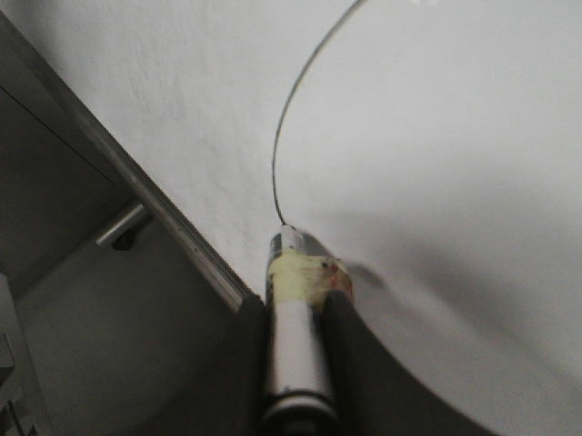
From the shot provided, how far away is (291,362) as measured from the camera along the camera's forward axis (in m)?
0.088

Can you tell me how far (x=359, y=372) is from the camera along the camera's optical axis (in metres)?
0.078

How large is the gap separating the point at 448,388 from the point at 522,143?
93 mm

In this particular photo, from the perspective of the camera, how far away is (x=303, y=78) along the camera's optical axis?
7.19 inches

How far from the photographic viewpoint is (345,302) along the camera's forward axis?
108mm

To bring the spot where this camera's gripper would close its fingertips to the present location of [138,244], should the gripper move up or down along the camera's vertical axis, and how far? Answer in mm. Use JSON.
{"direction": "down", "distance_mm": 87}

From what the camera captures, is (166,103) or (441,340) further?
(166,103)

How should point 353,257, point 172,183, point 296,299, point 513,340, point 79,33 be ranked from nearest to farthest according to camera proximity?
point 296,299 → point 513,340 → point 353,257 → point 172,183 → point 79,33

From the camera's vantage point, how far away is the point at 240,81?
0.211 meters

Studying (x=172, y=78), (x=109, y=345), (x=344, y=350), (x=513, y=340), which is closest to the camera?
(x=344, y=350)

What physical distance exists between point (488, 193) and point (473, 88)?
0.106 ft

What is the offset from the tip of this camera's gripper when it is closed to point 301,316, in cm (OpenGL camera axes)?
(0.1, 0.7, 1.5)

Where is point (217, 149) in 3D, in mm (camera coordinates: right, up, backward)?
(-41, 31, -236)

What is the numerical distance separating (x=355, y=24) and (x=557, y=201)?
0.292 feet

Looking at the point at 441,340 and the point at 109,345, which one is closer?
the point at 441,340

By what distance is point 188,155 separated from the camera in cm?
25.8

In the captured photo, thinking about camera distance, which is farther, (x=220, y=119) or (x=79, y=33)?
(x=79, y=33)

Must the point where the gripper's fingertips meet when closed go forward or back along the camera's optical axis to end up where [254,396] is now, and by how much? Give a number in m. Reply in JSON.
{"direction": "back", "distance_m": 0.044}

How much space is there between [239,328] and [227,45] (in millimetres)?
158

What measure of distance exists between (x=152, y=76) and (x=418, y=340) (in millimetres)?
209

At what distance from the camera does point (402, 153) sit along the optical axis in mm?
157

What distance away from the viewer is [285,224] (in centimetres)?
20.9

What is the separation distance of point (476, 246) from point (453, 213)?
13 millimetres

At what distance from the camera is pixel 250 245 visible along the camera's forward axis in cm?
23.3

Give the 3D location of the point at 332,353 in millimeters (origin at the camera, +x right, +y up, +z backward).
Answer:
(8, -30, -91)

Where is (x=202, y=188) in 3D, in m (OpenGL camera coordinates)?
(-0.053, 0.011, -0.254)

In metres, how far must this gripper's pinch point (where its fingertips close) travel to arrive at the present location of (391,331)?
0.074
